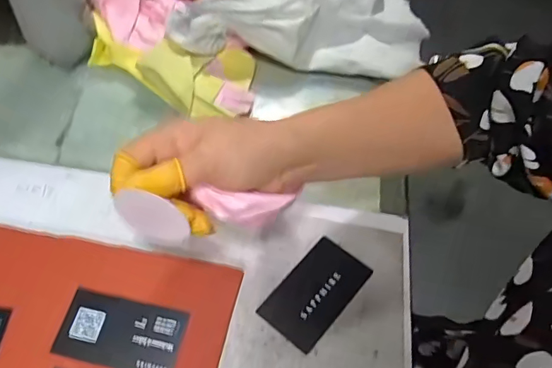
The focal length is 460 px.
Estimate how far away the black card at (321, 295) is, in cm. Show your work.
Opposite edges: (347, 251), (280, 333)
Real size ~ 8.2 cm
Size in the image = sqrt((347 - 280)**2 + (333 - 251)**2) = 106 px
Distance = focal length * real size / size in the image = 460 * 8.2 / 106 = 35.6 cm
